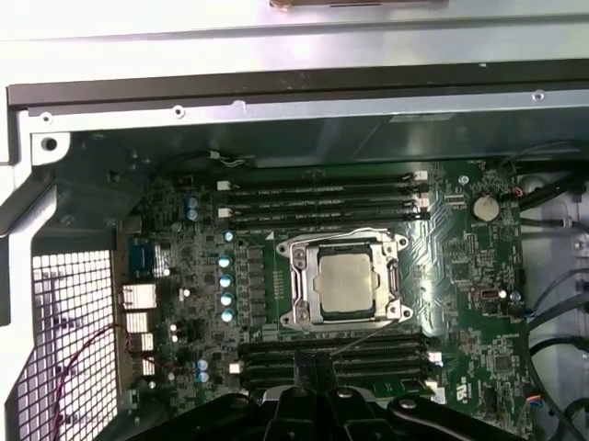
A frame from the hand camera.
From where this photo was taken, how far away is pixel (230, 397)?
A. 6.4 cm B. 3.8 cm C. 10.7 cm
C

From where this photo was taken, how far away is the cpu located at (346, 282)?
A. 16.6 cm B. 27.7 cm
B

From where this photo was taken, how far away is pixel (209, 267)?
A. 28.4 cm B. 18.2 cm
A

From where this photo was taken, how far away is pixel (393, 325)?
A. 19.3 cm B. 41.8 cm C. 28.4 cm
C

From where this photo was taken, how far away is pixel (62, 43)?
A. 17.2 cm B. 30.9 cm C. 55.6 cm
B

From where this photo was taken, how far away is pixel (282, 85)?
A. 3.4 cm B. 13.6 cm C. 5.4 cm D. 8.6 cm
B

